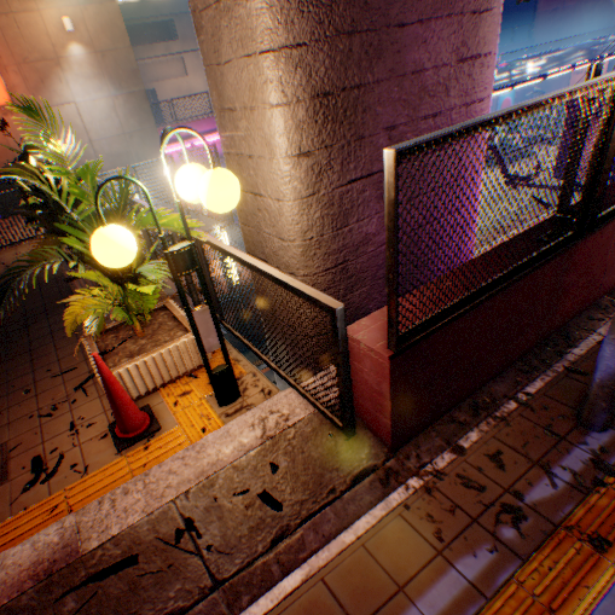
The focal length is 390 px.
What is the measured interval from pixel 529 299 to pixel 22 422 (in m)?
4.93

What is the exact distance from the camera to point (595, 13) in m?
34.8

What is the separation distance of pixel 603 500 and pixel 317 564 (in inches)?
75.6

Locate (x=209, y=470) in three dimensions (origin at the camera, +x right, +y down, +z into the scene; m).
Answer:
(-0.76, 1.26, 2.84)

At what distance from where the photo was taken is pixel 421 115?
13.9 feet

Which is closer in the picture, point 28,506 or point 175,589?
point 175,589

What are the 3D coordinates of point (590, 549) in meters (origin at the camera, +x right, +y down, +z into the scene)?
(1.69, 1.46, 2.35)

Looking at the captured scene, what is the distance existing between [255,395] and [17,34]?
18.5 meters

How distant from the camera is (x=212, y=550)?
7.98 ft

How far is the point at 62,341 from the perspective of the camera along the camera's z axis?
4956mm

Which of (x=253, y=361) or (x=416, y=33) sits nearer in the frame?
(x=416, y=33)

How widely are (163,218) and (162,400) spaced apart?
68.7 inches

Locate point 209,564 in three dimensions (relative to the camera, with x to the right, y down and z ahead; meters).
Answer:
(-0.64, 1.68, 2.37)

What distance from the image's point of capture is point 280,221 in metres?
3.96

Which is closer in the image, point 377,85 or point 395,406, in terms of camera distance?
point 395,406

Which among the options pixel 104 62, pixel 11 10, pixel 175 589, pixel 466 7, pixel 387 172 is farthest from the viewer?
pixel 104 62

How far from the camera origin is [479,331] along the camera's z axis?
123 inches

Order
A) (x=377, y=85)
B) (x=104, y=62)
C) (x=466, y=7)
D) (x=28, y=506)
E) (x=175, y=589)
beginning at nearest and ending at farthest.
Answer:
(x=175, y=589)
(x=28, y=506)
(x=377, y=85)
(x=466, y=7)
(x=104, y=62)

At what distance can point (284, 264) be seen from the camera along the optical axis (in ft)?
14.0

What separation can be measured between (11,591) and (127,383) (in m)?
1.70

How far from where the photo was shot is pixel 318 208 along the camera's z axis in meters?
3.87

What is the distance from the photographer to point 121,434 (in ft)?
10.6

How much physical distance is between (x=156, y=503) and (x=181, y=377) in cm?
148
